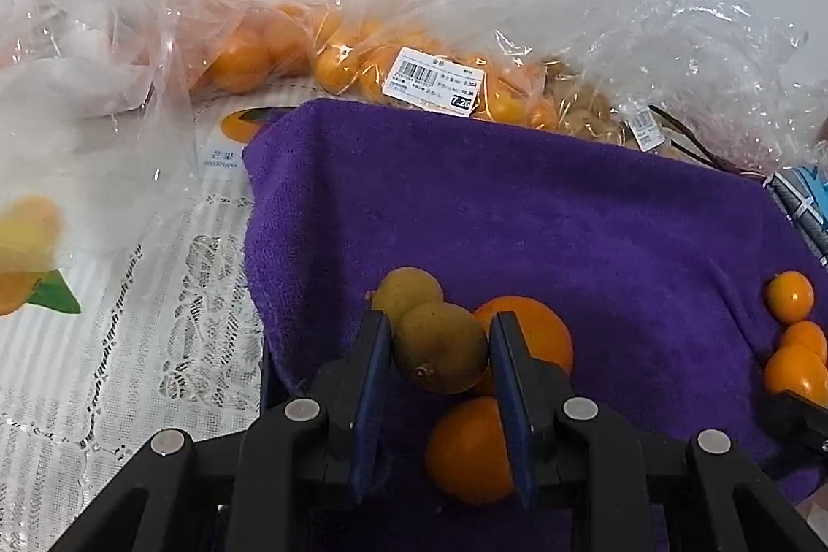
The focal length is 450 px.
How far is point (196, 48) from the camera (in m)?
0.200
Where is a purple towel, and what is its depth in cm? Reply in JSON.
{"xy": [519, 215], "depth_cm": 22.9}
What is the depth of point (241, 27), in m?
0.247
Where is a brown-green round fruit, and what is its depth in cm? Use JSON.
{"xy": [438, 347], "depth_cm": 11.1}
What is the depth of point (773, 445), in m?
0.146
